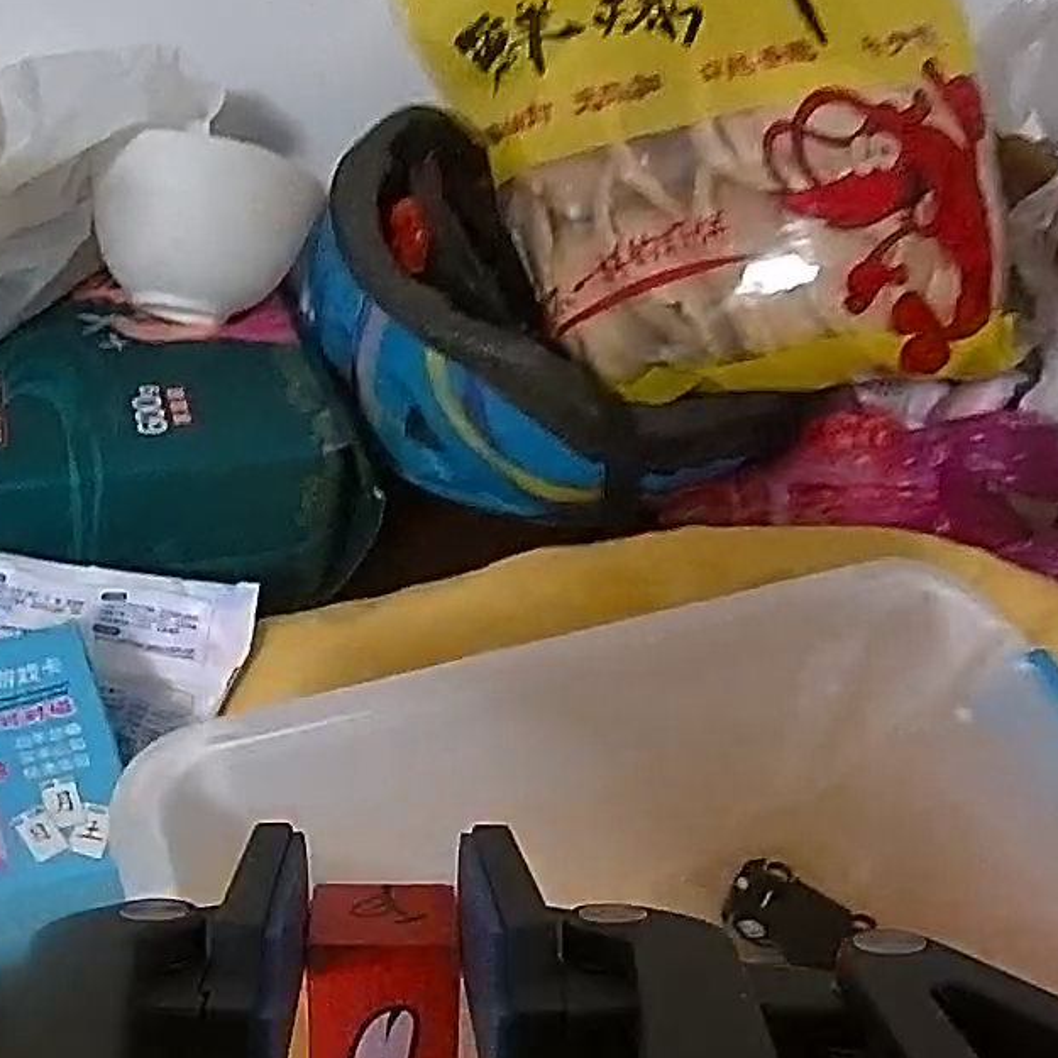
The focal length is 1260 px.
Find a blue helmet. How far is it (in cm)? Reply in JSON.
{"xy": [468, 368], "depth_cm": 48.4}
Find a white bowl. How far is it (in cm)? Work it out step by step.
Position in the image: (205, 215)
Edge pixels: (107, 269), (308, 161)
Apparent size = sqrt((308 - 107)^2 + (269 - 161)^2) = 228 px
Actual size: about 9.4 cm
Depth = focal length * actual size / apparent size = 1260 * 9.4 / 228 = 51.9 cm
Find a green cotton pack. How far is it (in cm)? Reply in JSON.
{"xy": [27, 469], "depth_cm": 46.3}
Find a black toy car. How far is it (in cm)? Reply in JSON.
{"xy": [772, 901], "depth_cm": 42.8}
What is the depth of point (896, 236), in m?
0.480
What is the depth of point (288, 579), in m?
0.508
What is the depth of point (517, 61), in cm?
52.7
